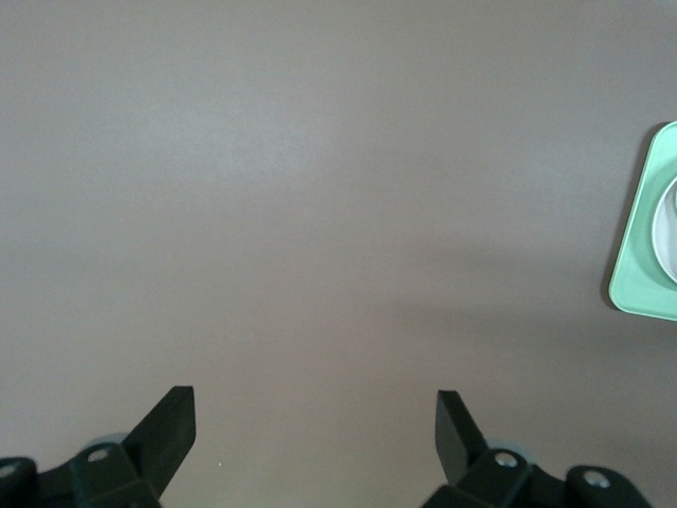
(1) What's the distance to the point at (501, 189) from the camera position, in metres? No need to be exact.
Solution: 0.57m.
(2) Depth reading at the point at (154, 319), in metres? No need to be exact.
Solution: 0.63m.
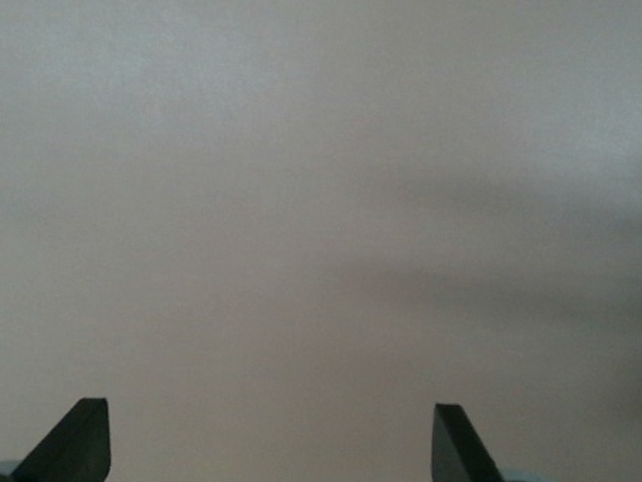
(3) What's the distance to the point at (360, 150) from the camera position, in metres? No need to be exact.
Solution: 0.54m.
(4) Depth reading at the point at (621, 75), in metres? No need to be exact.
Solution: 0.52m.
